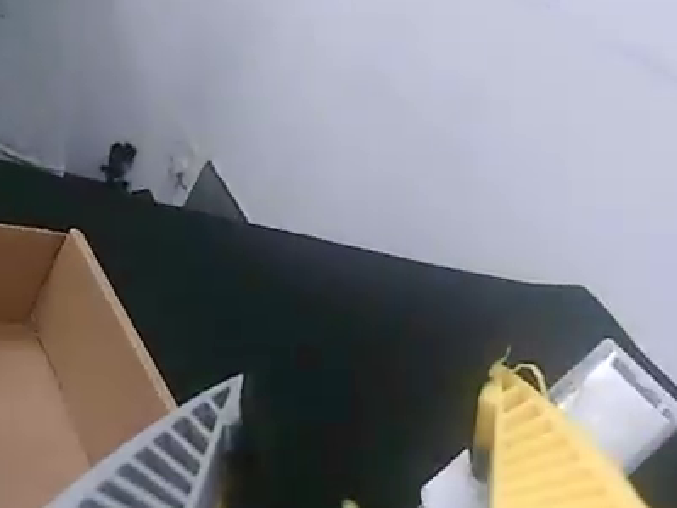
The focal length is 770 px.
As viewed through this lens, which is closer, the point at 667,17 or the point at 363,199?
the point at 667,17

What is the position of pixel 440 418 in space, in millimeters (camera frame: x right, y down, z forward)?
(63, 102, 479)

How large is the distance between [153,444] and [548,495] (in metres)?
0.05

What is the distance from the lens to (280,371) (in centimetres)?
43.7

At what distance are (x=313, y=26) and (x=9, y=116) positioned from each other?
0.66 metres

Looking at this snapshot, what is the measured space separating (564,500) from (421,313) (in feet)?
1.64

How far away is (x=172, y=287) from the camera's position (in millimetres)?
458

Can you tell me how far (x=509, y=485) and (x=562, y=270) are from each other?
80.8 cm

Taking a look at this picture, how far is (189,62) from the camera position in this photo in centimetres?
142.2

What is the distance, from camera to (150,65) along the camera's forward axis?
151.3 centimetres

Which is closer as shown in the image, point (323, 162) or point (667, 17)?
point (667, 17)

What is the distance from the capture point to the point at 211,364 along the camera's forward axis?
1.351 ft

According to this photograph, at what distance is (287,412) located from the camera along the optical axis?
0.41m

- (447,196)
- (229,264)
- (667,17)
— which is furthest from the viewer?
(447,196)

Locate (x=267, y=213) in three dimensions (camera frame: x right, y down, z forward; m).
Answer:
(-0.116, -0.066, 1.243)

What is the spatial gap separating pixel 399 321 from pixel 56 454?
30.2cm

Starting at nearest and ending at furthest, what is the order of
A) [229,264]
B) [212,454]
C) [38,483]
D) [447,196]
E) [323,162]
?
[212,454]
[38,483]
[229,264]
[447,196]
[323,162]

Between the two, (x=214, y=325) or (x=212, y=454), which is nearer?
(x=212, y=454)

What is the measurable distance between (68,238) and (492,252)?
677 mm

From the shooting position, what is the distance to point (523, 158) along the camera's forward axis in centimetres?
91.5

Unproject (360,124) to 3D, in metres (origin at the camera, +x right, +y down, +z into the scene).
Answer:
(0.032, -0.186, 1.107)

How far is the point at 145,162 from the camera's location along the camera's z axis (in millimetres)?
1527

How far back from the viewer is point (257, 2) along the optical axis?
1280 millimetres
